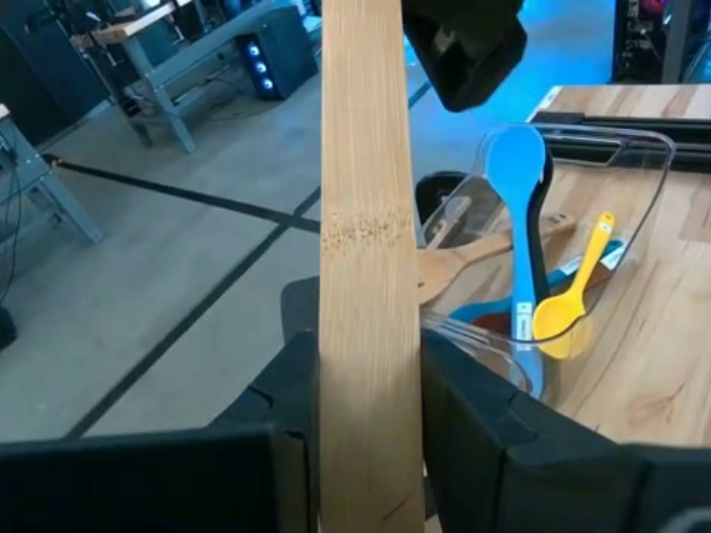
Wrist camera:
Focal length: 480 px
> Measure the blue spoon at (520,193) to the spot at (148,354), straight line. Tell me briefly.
Roughly 1.78 m.
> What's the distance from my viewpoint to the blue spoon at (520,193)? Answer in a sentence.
The depth is 0.45 m.
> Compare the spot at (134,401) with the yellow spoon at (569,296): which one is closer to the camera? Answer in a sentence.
The yellow spoon at (569,296) is nearer the lens.
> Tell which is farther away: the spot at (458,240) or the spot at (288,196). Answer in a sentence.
The spot at (288,196) is further away.
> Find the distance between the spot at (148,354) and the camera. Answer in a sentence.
I'd estimate 1.88 m.
